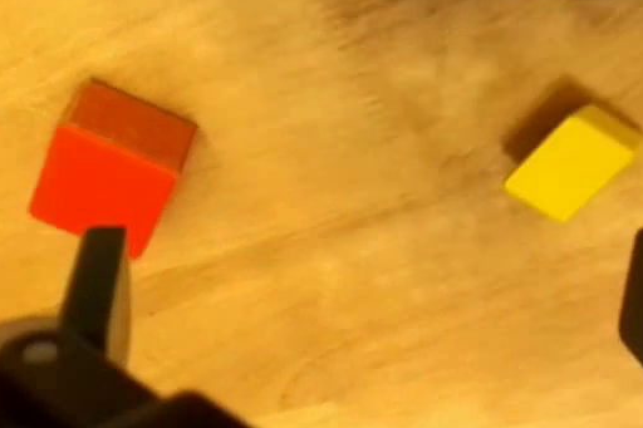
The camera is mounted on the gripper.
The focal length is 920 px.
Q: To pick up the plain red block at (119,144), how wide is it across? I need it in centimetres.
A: I'd estimate 3.7 centimetres.
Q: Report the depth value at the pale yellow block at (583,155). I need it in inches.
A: It's roughly 9.6 inches from the lens.
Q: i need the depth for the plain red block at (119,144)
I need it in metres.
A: The depth is 0.260 metres.
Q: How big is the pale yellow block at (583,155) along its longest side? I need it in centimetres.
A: About 3.2 centimetres, I think.
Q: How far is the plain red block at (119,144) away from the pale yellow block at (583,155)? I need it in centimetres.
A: I get 12.6 centimetres.
